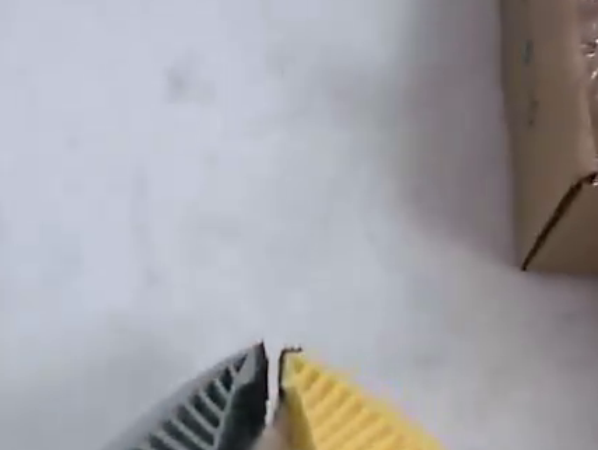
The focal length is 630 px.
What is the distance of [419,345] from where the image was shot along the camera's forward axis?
0.564ft

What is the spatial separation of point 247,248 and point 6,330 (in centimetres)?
7.2

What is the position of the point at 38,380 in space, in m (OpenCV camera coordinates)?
(-0.071, 0.043, 0.174)

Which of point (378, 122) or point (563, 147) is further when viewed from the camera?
point (378, 122)

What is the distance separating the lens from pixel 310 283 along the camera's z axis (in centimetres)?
18.2

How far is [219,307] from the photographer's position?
0.591ft

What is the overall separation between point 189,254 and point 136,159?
0.129 feet

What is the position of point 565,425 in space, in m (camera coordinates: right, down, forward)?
(0.068, 0.052, 0.160)

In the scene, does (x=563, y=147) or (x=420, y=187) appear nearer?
(x=563, y=147)

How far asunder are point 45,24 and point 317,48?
100mm

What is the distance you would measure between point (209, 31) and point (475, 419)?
15.7 centimetres

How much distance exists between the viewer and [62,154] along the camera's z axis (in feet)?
0.680

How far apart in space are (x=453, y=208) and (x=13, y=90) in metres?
0.153

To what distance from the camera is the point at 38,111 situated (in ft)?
0.709

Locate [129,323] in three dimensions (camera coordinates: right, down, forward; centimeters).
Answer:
(-4.8, 2.8, 18.0)

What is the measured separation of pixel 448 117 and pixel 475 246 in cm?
4.6

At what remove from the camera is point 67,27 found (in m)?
0.233

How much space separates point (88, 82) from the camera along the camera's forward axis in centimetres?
22.1

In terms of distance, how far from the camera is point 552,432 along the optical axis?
16.0cm

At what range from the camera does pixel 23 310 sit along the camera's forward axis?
0.183 m
